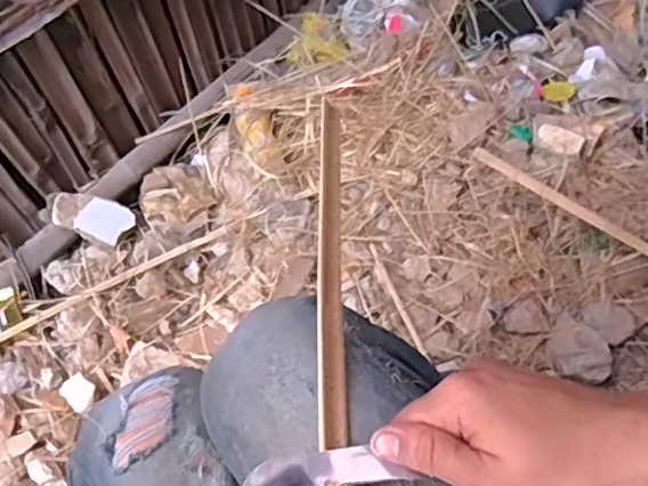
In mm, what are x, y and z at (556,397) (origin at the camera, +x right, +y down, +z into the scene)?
(116, 77, 320)

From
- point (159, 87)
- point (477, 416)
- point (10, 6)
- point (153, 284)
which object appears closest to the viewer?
point (477, 416)

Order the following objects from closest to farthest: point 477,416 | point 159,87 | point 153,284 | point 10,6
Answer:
point 477,416
point 10,6
point 153,284
point 159,87

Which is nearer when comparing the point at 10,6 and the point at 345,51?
the point at 10,6

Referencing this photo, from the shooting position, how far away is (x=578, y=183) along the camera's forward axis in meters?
0.966

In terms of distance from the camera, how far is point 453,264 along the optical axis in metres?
0.910

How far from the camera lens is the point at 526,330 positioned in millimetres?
864

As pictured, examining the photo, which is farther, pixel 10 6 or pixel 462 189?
pixel 462 189

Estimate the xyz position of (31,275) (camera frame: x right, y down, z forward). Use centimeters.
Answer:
(-42.8, 4.8, 93.3)

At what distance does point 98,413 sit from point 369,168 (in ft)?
2.221

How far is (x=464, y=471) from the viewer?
0.311 meters

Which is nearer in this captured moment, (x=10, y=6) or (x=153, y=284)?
(x=10, y=6)

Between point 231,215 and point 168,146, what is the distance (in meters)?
0.170

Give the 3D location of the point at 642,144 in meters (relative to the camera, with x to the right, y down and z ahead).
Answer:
(0.503, -0.156, 1.007)

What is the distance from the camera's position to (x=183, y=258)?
0.990 metres

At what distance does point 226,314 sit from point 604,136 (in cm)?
66.7

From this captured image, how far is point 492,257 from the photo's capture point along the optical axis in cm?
90.7

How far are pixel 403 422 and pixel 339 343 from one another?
0.059m

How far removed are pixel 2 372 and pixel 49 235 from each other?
8.13 inches

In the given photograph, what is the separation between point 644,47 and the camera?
3.607ft

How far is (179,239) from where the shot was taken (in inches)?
39.79

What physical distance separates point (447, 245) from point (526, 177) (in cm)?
16.3

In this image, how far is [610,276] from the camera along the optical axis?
0.888 m
